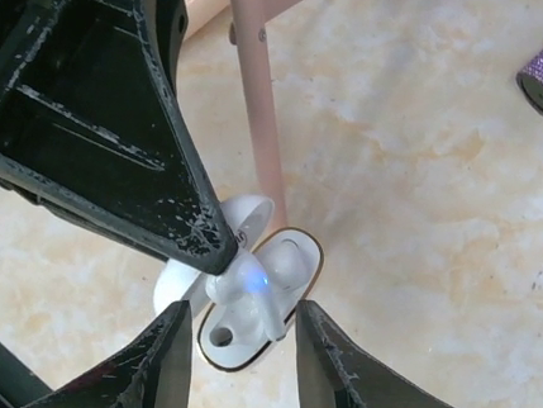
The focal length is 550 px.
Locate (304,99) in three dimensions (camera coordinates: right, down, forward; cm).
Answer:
(2.2, -7.0, 37.4)

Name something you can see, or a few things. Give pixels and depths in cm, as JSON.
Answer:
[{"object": "earbud", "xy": [258, 281], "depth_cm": 16.6}]

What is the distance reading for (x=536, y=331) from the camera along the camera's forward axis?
29.4 centimetres

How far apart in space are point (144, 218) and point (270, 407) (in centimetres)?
20.7

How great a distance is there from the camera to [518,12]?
1.129ft

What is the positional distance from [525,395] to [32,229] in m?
0.357

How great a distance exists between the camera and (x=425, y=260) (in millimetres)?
322

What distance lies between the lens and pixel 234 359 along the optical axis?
0.172 metres

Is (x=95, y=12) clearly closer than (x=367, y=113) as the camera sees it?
Yes

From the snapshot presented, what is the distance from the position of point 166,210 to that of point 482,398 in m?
0.221

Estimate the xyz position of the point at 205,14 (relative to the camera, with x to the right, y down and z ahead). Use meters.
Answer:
(-0.048, -0.136, 0.401)

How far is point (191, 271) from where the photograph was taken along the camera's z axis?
164 millimetres

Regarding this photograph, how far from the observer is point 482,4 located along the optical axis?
0.353 m

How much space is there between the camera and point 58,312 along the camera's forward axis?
1.286ft

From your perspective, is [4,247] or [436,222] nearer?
[436,222]

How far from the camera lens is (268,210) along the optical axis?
17.6 centimetres

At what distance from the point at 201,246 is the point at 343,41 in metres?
0.258

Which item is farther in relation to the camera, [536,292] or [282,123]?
[282,123]
